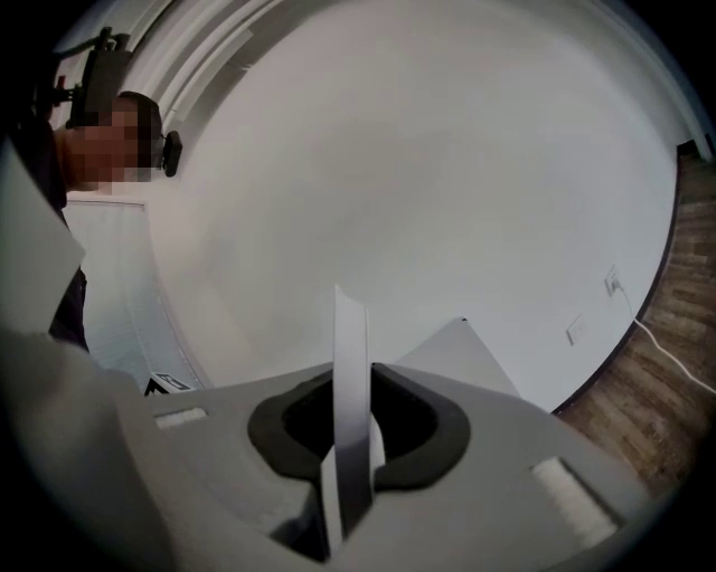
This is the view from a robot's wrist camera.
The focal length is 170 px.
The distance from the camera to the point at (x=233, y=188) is 573 mm.
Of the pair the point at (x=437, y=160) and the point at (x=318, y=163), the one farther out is the point at (x=318, y=163).
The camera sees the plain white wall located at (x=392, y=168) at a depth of 395 mm.
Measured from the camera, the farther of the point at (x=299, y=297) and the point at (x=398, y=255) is the point at (x=299, y=297).
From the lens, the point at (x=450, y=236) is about 387 mm away.
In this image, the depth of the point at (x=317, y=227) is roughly 487 mm.
